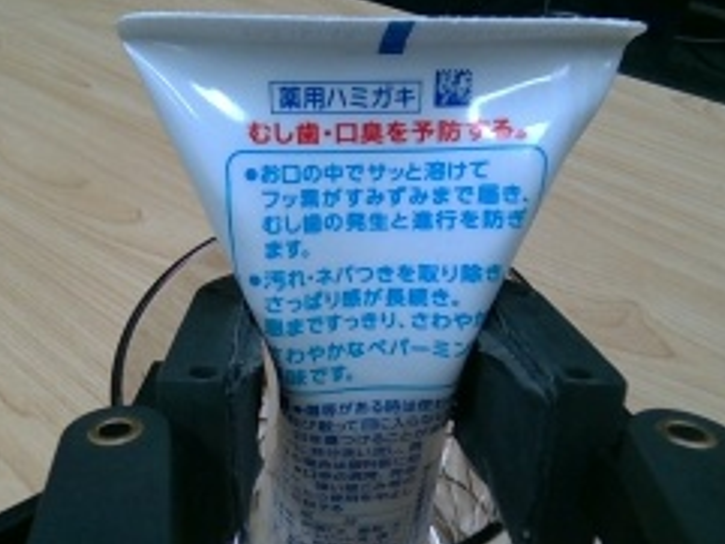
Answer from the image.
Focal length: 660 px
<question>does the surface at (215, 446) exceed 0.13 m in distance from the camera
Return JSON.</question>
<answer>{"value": false}</answer>
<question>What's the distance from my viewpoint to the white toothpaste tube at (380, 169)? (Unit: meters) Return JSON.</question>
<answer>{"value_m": 0.08}</answer>
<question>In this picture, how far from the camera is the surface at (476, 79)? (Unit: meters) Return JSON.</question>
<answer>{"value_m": 0.08}</answer>
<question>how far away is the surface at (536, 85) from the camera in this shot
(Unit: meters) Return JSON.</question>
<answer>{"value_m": 0.08}</answer>
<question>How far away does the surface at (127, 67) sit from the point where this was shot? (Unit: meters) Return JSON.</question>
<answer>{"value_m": 0.38}</answer>
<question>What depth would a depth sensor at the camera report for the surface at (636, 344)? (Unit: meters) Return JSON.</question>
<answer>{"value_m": 0.24}</answer>
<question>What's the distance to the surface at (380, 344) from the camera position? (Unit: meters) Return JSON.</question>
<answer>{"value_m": 0.08}</answer>
